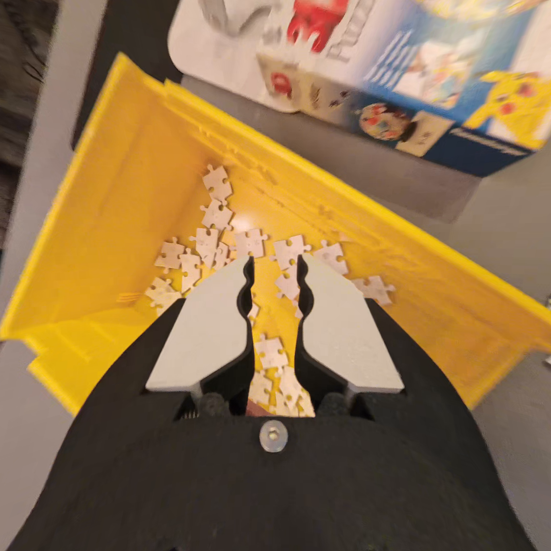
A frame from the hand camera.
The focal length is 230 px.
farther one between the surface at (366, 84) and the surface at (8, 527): The surface at (8, 527)
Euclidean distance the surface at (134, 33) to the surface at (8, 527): 70.3 cm
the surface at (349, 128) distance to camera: 19.6 cm
